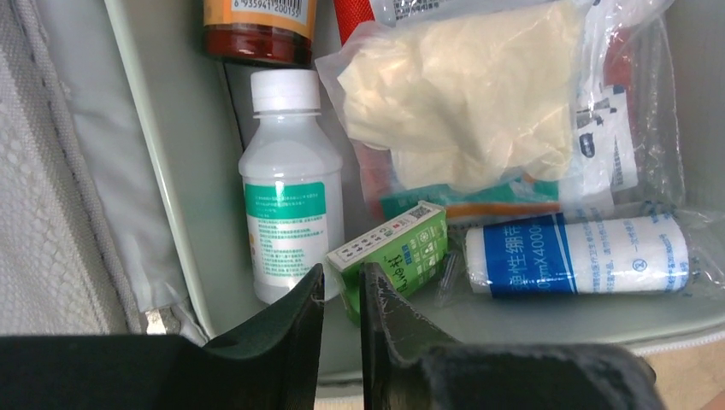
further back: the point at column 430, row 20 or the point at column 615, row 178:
point at column 615, row 178
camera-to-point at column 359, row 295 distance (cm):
14.7
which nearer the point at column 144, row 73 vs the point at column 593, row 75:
point at column 144, row 73
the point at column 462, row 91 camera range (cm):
12.9
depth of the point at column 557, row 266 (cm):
14.7
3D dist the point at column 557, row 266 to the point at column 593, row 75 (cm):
7.6
